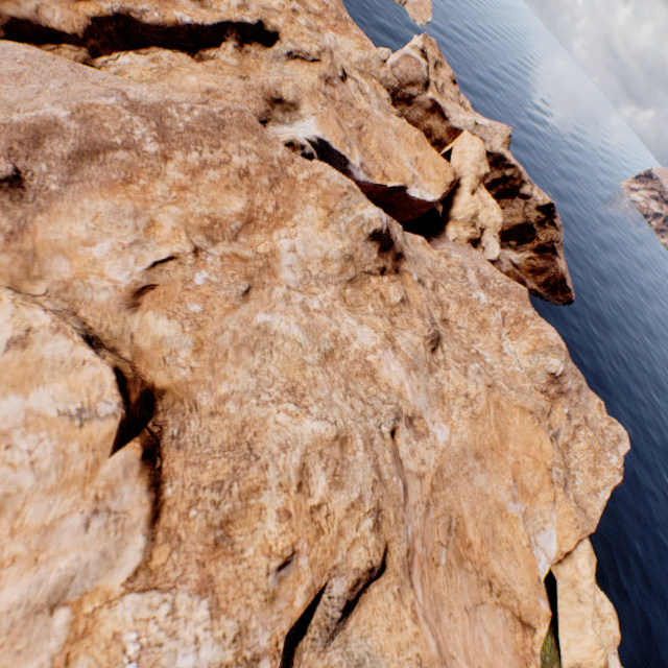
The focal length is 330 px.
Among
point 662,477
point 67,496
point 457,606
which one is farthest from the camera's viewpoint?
point 662,477

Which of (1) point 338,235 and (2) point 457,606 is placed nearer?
(2) point 457,606

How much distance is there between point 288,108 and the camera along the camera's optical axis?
2527 cm

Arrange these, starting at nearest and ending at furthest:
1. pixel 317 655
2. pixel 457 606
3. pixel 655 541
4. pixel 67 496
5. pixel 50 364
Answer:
pixel 67 496 < pixel 50 364 < pixel 317 655 < pixel 457 606 < pixel 655 541

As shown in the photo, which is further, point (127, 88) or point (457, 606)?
point (127, 88)

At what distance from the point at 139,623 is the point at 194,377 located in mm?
8013

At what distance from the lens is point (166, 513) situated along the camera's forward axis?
38.0ft

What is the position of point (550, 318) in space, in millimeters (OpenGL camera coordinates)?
(38420, 2685, -59250)

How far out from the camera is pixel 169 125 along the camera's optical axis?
1806 cm

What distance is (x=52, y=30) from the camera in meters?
20.4

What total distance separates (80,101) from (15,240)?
7761 mm

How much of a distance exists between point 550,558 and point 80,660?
23173 millimetres

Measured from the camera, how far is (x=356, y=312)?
70.8ft

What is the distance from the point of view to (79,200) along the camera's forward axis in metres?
14.7

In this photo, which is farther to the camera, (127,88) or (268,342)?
(127,88)

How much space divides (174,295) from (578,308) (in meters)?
77.6

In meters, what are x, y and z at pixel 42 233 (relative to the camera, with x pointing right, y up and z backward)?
(-11.83, 4.09, -13.55)

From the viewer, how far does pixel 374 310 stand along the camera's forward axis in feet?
73.7

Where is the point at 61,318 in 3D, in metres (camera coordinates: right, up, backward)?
(-10.16, 0.56, -12.43)

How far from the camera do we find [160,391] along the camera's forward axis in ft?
44.3

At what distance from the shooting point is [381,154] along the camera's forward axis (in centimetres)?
3512

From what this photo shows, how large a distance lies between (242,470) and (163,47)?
99.1 ft

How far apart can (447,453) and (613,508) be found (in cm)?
4374
